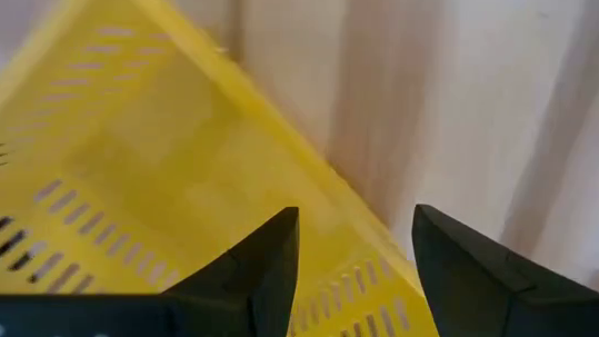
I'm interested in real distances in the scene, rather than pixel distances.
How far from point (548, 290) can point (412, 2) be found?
0.359 feet

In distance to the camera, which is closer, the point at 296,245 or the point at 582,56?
the point at 296,245

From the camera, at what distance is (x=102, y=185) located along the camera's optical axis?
0.171 metres

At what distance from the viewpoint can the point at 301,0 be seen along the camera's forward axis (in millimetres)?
131

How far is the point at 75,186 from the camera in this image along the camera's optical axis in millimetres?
170

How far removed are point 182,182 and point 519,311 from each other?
14.4 centimetres

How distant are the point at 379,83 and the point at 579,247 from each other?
0.134m

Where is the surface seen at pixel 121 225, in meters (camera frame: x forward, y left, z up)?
(0.178, 0.085, -0.027)

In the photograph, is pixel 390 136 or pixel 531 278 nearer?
pixel 531 278

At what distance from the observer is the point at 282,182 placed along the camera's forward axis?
165 millimetres

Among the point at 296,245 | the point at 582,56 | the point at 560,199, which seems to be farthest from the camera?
the point at 560,199

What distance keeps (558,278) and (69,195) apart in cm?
18.4

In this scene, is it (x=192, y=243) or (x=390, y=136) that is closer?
(x=390, y=136)

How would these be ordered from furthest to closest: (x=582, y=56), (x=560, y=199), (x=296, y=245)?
(x=560, y=199), (x=582, y=56), (x=296, y=245)

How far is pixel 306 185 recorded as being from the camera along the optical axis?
16.5 centimetres

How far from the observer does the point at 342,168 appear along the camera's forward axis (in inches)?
6.27

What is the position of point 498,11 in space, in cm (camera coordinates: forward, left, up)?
(12.9, -7.5, 5.9)

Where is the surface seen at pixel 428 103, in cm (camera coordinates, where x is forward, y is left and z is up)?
(14.5, -5.3, 2.7)

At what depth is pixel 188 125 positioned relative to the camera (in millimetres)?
157

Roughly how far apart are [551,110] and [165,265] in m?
0.193

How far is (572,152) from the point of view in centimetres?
15.1

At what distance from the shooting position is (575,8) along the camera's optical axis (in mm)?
127

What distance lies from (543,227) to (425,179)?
67 mm
